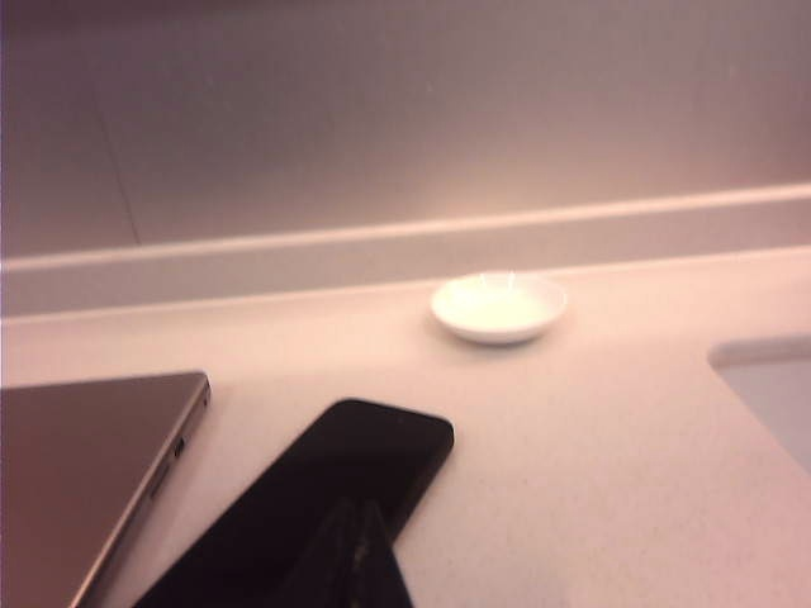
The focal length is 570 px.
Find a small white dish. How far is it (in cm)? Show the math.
Position in the image: (494, 307)
Edge pixels: (431, 307), (565, 307)
Size in the image = 565 - 431 = 134 px
True size ≈ 9.8 cm
Depth = focal length · true size / size in the image = 570 · 9.8 / 134 = 41.7 cm
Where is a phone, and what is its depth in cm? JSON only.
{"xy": [364, 450], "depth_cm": 29.9}
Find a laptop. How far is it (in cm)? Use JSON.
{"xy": [91, 449], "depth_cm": 30.2}
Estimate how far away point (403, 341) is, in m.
0.424
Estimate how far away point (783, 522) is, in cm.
24.8
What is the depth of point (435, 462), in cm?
29.1
